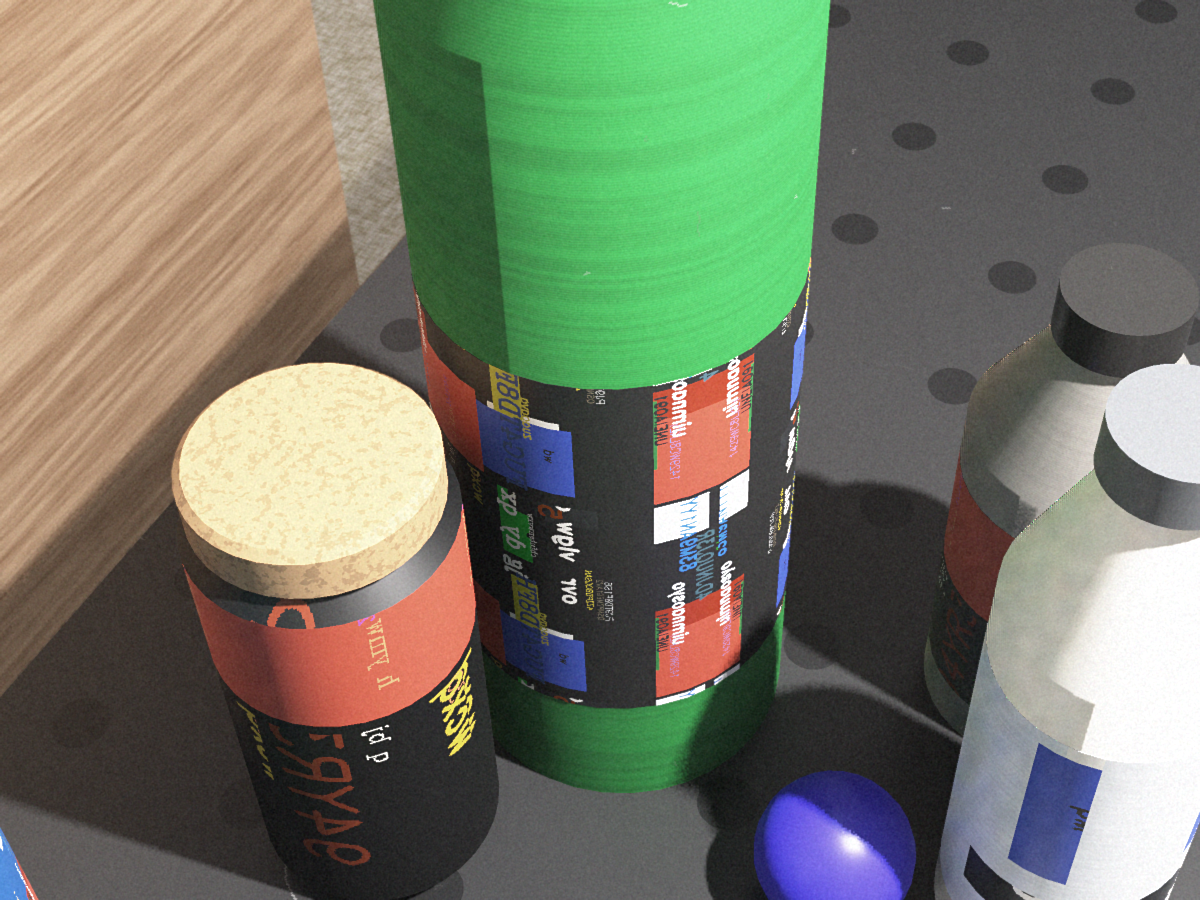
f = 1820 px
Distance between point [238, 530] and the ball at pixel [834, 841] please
16.3 cm.
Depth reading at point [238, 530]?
36.8 cm.
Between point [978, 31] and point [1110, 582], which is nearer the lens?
Point [1110, 582].
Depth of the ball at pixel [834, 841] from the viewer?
43.3 cm.
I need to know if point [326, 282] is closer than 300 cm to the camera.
Yep.
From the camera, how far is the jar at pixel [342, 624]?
37.7 cm.
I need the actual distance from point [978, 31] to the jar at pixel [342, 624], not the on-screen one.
44.0 cm.
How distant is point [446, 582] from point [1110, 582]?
13.8 cm.
